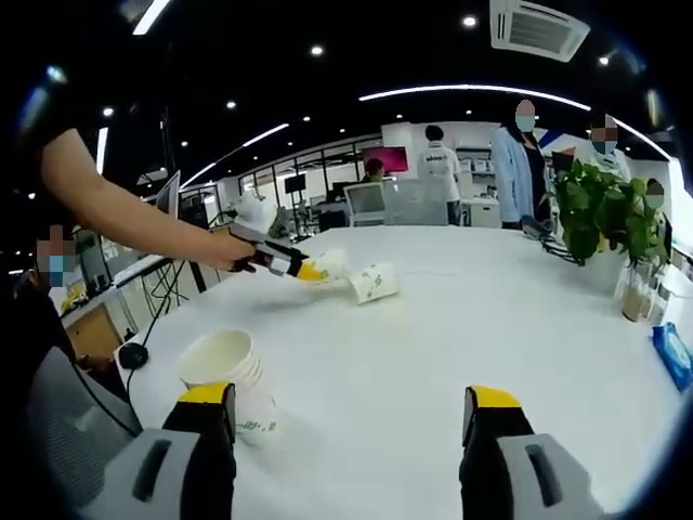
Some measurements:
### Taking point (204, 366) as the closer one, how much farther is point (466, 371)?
7.3 centimeters.

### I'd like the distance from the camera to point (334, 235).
108.5 centimeters.

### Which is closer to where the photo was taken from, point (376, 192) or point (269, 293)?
Point (269, 293).

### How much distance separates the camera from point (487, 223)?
229.2 centimeters.

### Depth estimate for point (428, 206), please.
145.3 centimeters.

